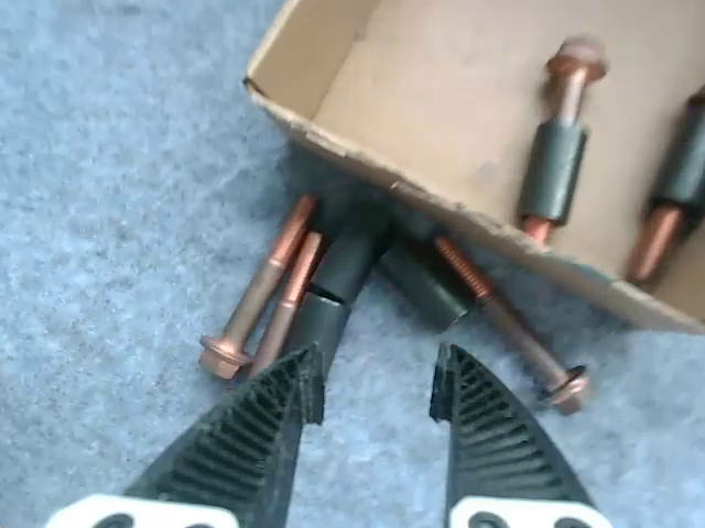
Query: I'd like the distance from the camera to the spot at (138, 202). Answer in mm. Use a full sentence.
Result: The picture puts the spot at (138, 202) at a depth of 201 mm.
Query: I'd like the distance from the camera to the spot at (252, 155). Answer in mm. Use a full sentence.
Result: The picture puts the spot at (252, 155) at a depth of 198 mm.
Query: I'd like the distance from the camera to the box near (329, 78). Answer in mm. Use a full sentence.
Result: The picture puts the box near (329, 78) at a depth of 192 mm.
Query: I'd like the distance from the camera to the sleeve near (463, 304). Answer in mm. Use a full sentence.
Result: The picture puts the sleeve near (463, 304) at a depth of 170 mm.
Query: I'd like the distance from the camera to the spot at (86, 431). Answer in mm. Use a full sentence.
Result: The picture puts the spot at (86, 431) at a depth of 193 mm.
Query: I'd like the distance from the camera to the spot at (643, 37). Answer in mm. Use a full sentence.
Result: The picture puts the spot at (643, 37) at a depth of 186 mm.
